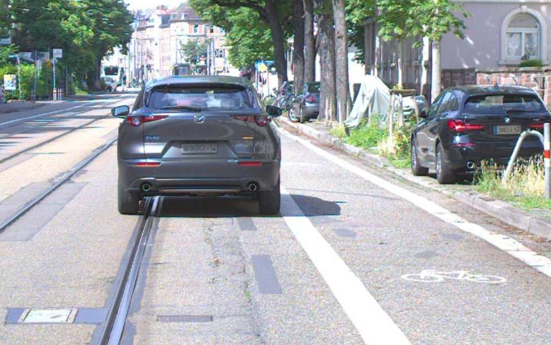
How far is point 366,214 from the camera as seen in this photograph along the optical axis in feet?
71.1

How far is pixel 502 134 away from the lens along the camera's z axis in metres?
28.1

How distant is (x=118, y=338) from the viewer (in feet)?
36.6

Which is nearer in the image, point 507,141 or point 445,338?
point 445,338

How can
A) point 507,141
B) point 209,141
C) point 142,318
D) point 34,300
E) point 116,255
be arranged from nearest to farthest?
1. point 142,318
2. point 34,300
3. point 116,255
4. point 209,141
5. point 507,141

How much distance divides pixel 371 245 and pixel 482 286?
3292mm

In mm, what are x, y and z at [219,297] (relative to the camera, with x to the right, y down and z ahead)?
(-377, 837, 13264)

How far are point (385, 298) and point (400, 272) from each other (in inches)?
73.4

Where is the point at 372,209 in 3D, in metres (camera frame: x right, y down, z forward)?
(1.11, 0.42, 22.48)

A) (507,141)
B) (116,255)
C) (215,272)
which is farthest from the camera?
(507,141)

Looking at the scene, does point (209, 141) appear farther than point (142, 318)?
Yes

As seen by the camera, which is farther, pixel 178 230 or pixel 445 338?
pixel 178 230

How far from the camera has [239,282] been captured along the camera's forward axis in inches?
564

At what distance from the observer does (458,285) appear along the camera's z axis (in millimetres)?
14349

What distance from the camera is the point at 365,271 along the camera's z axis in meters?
15.2

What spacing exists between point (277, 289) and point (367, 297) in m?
0.67

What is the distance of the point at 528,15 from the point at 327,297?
55.7 meters

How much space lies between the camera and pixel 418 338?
37.0 feet

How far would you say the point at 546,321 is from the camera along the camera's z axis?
12358 mm

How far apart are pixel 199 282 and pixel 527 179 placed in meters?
10.9

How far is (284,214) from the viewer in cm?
2098

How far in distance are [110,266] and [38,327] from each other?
3.73 metres

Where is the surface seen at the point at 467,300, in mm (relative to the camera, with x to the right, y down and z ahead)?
(1315, 865, 13501)
